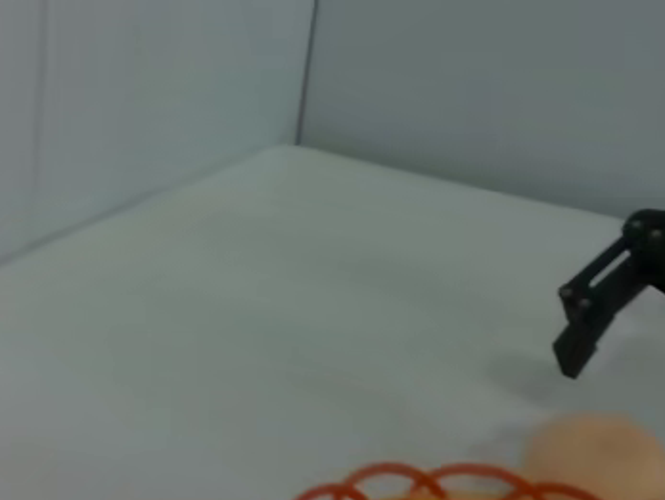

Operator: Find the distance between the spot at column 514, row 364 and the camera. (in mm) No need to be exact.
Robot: 651 mm
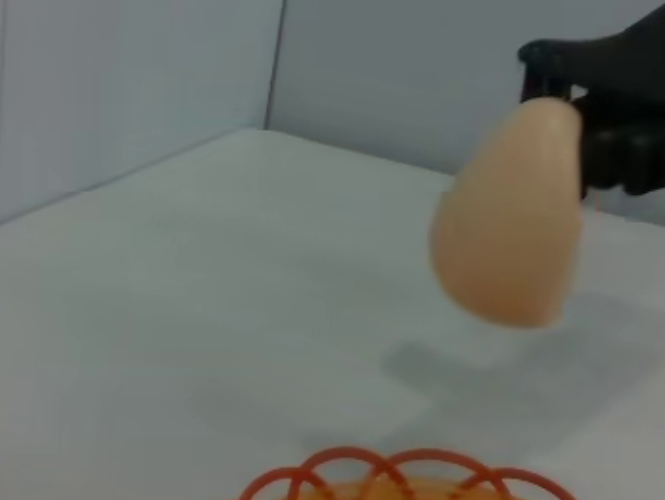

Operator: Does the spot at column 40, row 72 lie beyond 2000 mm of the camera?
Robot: No
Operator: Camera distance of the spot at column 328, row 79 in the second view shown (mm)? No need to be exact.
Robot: 980 mm
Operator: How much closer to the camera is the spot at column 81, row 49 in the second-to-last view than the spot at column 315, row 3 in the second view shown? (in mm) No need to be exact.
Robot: 286 mm
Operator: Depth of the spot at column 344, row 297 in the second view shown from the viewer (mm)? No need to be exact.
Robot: 683 mm
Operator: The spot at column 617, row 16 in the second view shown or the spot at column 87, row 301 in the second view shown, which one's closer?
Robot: The spot at column 87, row 301 in the second view shown
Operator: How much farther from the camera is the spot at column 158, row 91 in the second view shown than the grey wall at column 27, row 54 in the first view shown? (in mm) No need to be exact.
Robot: 186 mm
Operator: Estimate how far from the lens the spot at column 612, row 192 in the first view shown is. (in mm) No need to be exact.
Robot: 938 mm
